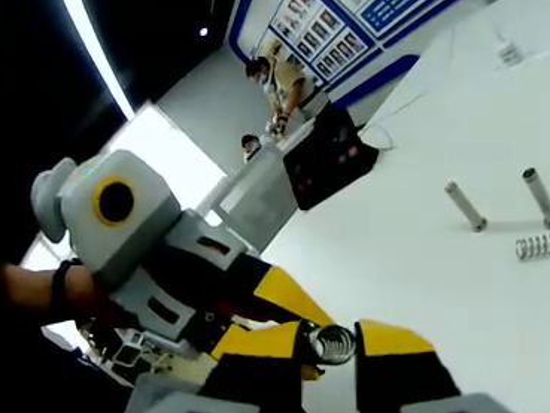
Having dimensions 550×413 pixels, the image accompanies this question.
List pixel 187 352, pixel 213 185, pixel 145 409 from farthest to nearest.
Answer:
1. pixel 213 185
2. pixel 145 409
3. pixel 187 352

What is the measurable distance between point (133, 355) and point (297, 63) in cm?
401.9

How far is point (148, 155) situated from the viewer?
439.6 centimetres

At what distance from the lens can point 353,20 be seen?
251.3 cm

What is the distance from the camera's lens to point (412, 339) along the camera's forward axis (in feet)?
0.268

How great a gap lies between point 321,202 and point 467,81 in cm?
40.3

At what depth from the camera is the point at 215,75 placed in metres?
4.683

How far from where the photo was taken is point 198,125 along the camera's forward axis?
4603 millimetres

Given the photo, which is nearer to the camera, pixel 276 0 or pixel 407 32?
pixel 407 32

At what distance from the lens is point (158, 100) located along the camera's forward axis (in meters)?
4.451

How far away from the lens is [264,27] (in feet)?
11.687

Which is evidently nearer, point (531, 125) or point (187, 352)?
point (187, 352)

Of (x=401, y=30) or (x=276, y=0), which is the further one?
(x=276, y=0)

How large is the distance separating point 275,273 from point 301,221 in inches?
21.75

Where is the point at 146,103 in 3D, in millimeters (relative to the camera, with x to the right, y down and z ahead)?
(-2025, -1506, 4377)

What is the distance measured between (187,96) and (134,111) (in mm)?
925

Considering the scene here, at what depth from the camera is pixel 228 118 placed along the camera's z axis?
15.474 ft

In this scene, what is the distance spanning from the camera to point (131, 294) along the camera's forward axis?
16.9cm

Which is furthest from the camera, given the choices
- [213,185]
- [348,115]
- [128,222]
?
[213,185]

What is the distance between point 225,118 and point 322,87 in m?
1.670

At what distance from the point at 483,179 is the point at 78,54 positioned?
3.746m

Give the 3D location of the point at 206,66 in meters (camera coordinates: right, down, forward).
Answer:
(-1.180, -2.212, 4.648)

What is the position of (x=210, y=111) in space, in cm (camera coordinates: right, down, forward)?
(-102.7, -144.5, 465.3)
